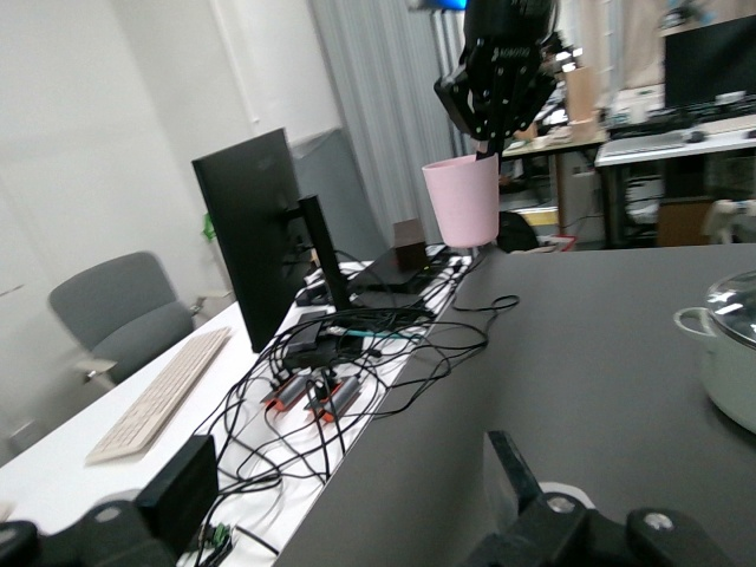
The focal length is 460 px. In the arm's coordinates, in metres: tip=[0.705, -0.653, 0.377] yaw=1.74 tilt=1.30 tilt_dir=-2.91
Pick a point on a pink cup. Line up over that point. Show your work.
Pink cup: pixel (463, 183)
Spot straight below the gripper: below the image
Offset right in the image ~ 0.105 m
Offset up in the image ~ 0.356 m
Image right, in the arm's axes = (cos(yaw), sin(yaw)) = (cos(1.74), sin(1.74)) = (-0.168, 0.986)
Image up, in the arm's axes = (-sin(yaw), cos(yaw)) = (-0.986, -0.168)
Move = offset right * image right + offset up * image up = 0.105 * (-0.168, 0.986) + 0.356 * (-0.986, -0.168) = (-0.369, 0.044) m
Target = tip + move = (0.705, -0.653) + (-0.369, 0.044) = (0.336, -0.609) m
Distance to move = sqrt((-0.369)**2 + 0.044**2) = 0.372 m
Lined up before moving (within 0.02 m)? 0.372 >= 0.02, so no
